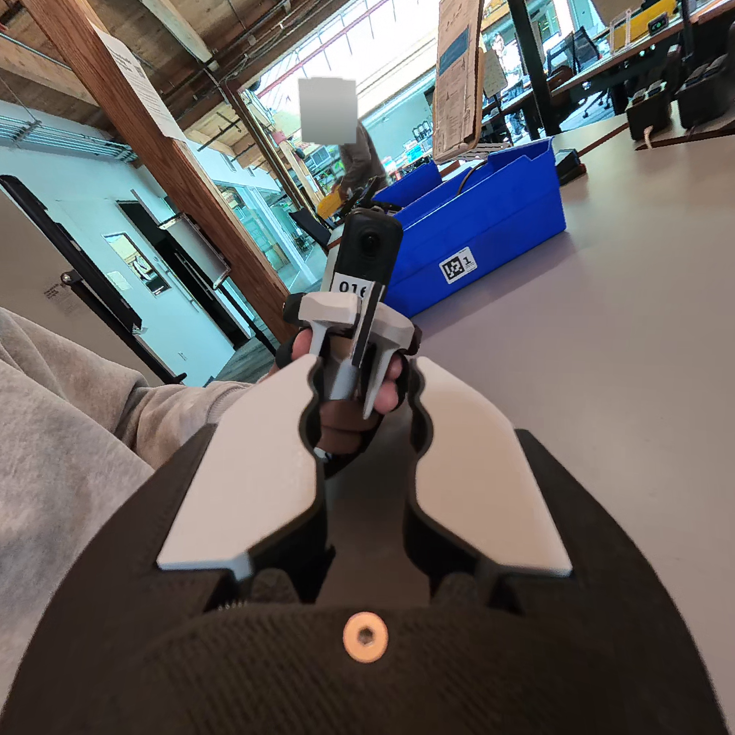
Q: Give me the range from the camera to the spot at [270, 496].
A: 7.4 cm.
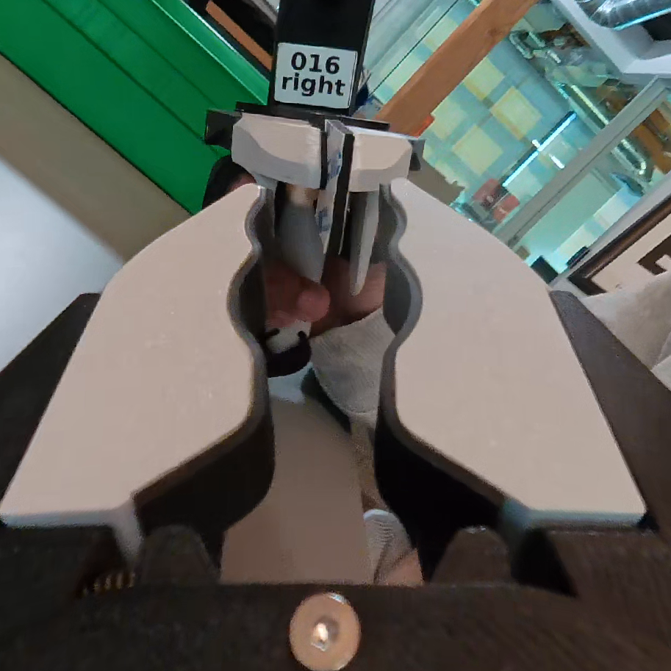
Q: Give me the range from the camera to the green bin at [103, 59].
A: 38.4 cm.
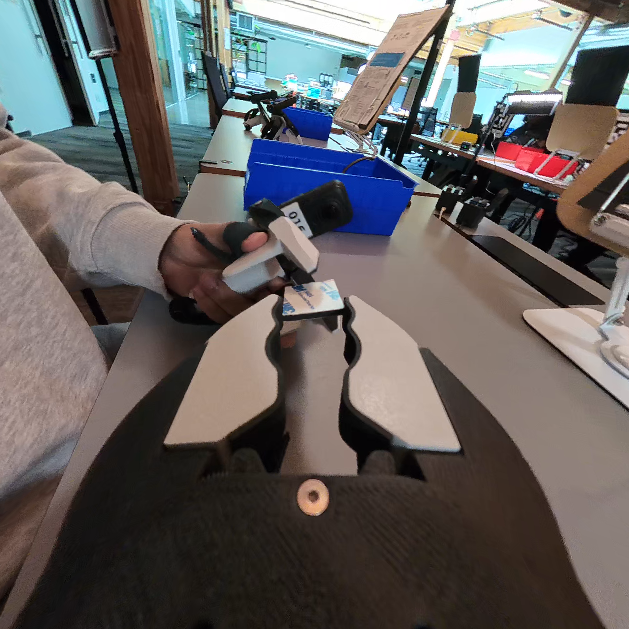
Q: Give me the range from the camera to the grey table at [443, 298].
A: 38.0 cm.
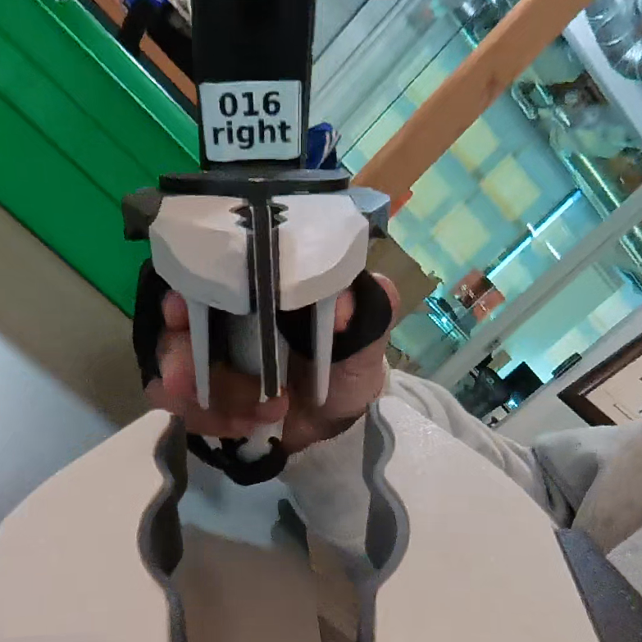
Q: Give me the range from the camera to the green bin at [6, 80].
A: 38.6 cm.
